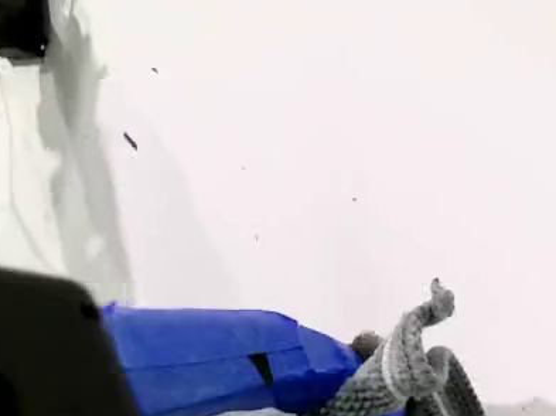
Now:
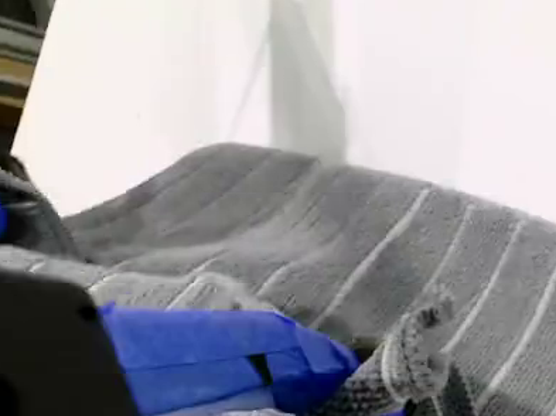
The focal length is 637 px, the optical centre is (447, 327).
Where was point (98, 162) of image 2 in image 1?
out of view
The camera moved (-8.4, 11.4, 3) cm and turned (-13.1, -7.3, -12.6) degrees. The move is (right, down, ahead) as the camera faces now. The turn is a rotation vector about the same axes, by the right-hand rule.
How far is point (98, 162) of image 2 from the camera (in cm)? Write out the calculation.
In image 1: out of view, so can't triangulate
Depth by eye: about 62.6 cm
